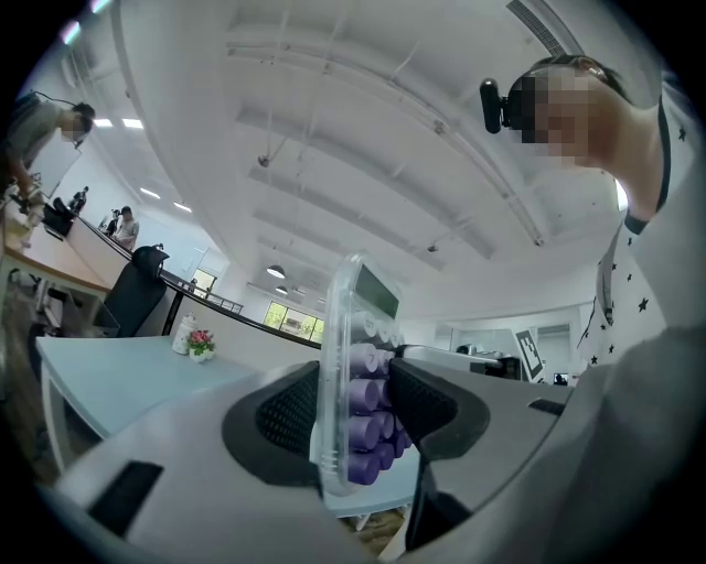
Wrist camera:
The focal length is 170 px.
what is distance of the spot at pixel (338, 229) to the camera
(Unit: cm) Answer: About 420.0 cm from the camera.
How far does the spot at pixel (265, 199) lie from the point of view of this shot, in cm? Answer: It's about 369.7 cm away.
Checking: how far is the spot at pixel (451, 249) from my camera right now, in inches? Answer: It's roughly 139.0 in from the lens.
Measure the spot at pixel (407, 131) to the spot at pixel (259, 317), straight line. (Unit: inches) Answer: It comes to 269.9 in.
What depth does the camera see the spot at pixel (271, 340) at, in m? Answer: Roughly 0.894 m from the viewpoint.
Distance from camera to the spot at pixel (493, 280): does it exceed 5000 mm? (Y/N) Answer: N
